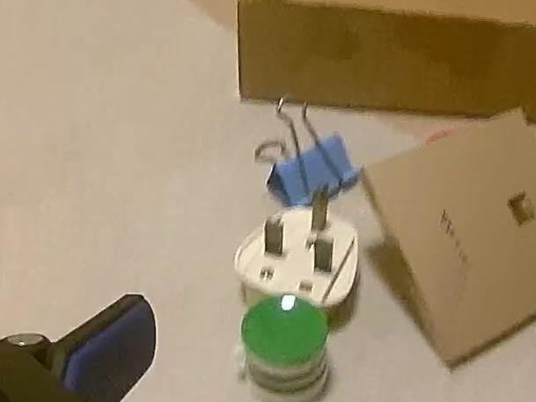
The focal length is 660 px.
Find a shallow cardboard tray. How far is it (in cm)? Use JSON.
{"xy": [490, 71], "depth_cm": 35.4}
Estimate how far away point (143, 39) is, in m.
0.423
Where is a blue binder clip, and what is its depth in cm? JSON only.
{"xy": [314, 164], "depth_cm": 31.4}
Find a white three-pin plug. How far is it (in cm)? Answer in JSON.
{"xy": [298, 260], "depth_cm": 26.3}
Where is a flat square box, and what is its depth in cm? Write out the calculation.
Pixel: (477, 234)
Edges: (434, 137), (521, 327)
Size in the image = √((521 - 434)² + (327 - 137)²) = 209 px
Real size ≈ 8.9 cm
Distance from the camera = focal length · real size / size in the image = 660 · 8.9 / 209 = 28.1 cm
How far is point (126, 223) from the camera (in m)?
0.295
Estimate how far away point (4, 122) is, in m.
0.344
